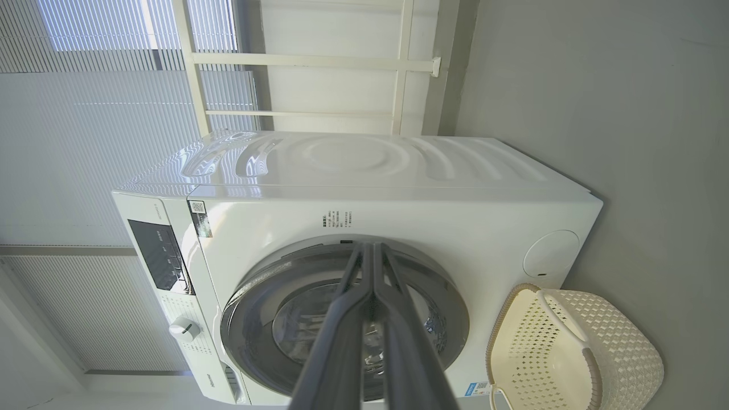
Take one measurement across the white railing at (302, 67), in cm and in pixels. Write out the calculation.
Real size: about 95.4 cm
Opposite edges: (185, 67), (439, 67)
Size in pixels = 439 - 185 = 254 px
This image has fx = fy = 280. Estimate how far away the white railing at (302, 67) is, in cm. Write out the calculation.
Distance = focal length * real size / size in pixels = 280 * 95.4 / 254 = 105.2 cm
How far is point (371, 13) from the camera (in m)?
1.093
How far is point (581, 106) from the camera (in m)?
0.518
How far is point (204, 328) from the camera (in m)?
0.535
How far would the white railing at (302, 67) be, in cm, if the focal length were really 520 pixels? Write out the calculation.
Distance = focal length * real size / size in pixels = 520 * 95.4 / 254 = 195.3 cm
